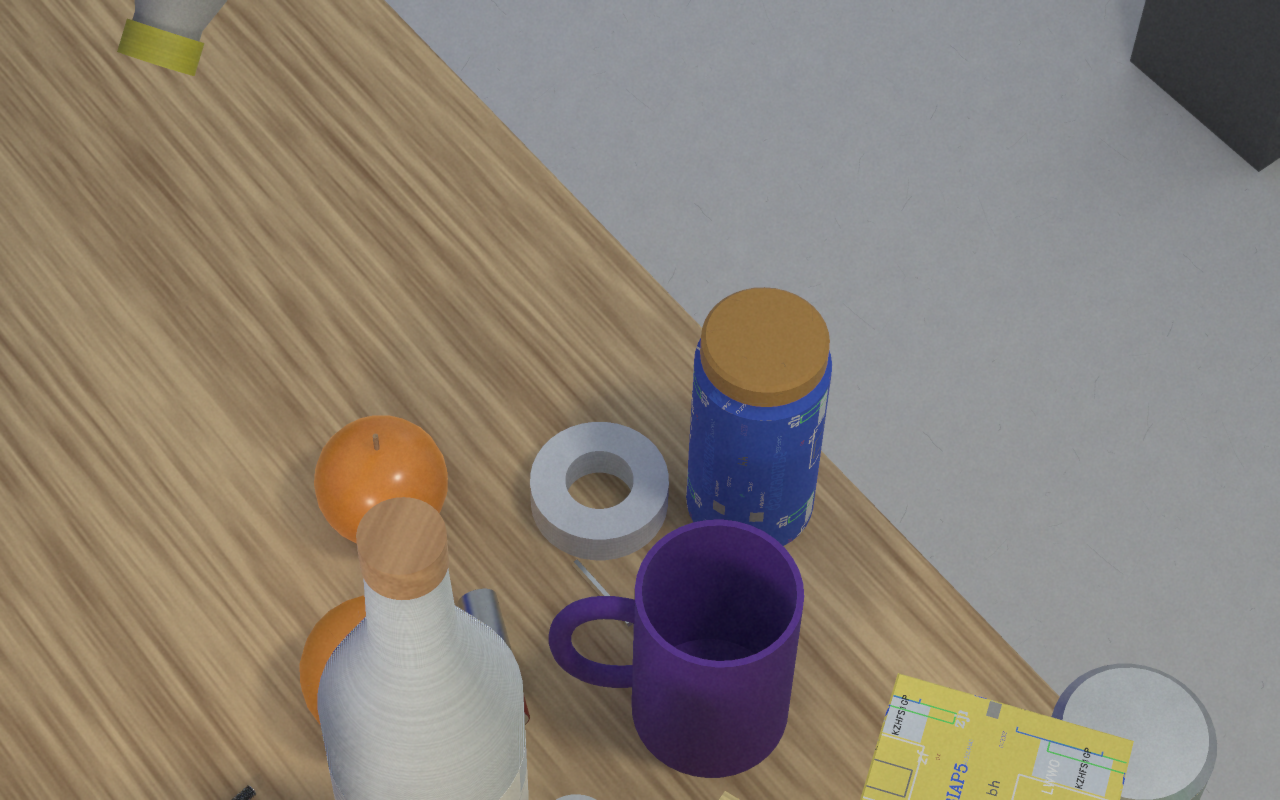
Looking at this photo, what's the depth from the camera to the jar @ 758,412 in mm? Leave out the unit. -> 1101
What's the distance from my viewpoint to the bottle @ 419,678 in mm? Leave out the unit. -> 902
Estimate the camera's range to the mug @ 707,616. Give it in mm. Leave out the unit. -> 1154
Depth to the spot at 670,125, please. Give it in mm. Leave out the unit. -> 2275
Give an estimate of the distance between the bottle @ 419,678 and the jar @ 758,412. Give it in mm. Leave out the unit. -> 255
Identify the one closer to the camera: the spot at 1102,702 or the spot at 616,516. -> spot at 1102,702
